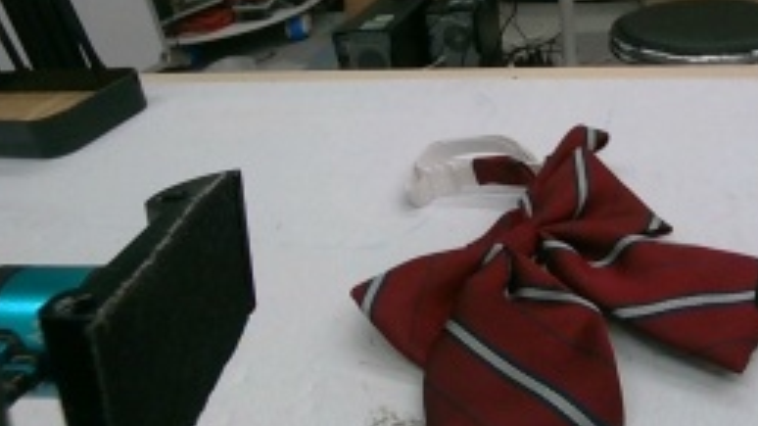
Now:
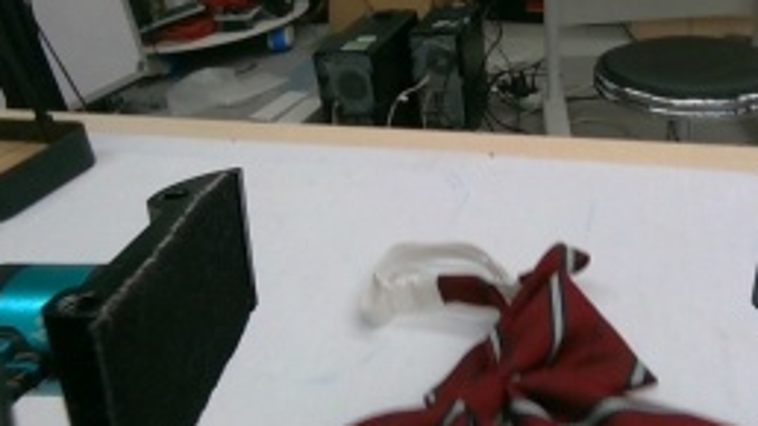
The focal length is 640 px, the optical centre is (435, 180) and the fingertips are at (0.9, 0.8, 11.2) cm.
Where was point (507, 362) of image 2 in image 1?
[538, 216]
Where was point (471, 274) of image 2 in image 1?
[502, 156]
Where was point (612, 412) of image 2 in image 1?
[630, 243]
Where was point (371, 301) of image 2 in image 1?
[413, 184]
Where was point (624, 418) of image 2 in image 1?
[641, 247]
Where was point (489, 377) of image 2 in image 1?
[523, 227]
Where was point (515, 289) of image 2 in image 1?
[542, 164]
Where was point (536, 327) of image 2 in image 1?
[562, 189]
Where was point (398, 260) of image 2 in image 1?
[434, 153]
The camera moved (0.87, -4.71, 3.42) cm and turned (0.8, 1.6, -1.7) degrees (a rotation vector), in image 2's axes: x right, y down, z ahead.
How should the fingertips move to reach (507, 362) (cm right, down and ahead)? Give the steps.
Same point in image 1: (538, 216)
Lens distortion: small
Corrected for the turn = (538, 216) rotated by (-0.8, -1.6, 1.7) degrees = (519, 228)
Disparity in y = 228 - 362 = -134 px
Pixels from centre = 228 - 180 = 48 px
Depth = (focal length · move down - pixels from centre · move ahead) / disparity = (640 · (-4.71) - 48 · 3.42) / (-134) = (-3014.4 - 164.16) / (-134) = -3178.56 / (-134) = 23.7 cm
Right of the camera = (x - centre x) · depth / focal length = (507 - 435) · 23.7 / 640 = 2.7 cm
Down from the camera = (y - centre y) · depth / focal length = (362 - 180) · 23.7 / 640 = 6.7 cm
Offset = (right, down, depth) - fingertips = (2.7, 6.7, 23.7) - (0.9, 0.8, 11.2) = (1.8, 5.9, 12.5) cm
Between the fingers? no
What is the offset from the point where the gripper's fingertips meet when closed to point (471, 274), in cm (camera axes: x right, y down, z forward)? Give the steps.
Same point in image 1: (502, 156)
Lens distortion: small
Corrected for the turn = (502, 156) rotated by (-0.8, -1.6, 1.7) degrees = (485, 167)
Disparity in y = 167 - 274 = -107 px
Pixels from centre = 167 - 180 = -13 px
Depth = (focal length · move down - pixels from centre · move ahead) / disparity = (640 · (-4.71) - (-13) · 3.42) / (-107) = (-3014.4 - (-44.46)) / (-107) = -2969.94 / (-107) = 27.8 cm
Right of the camera = (x - centre x) · depth / focal length = (471 - 435) · 27.8 / 640 = 1.6 cm
Down from the camera = (y - centre y) · depth / focal length = (274 - 180) · 27.8 / 640 = 4.1 cm
Offset = (right, down, depth) - fingertips = (1.6, 4.1, 27.8) - (0.9, 0.8, 11.2) = (0.7, 3.3, 16.6) cm
Between the fingers? no
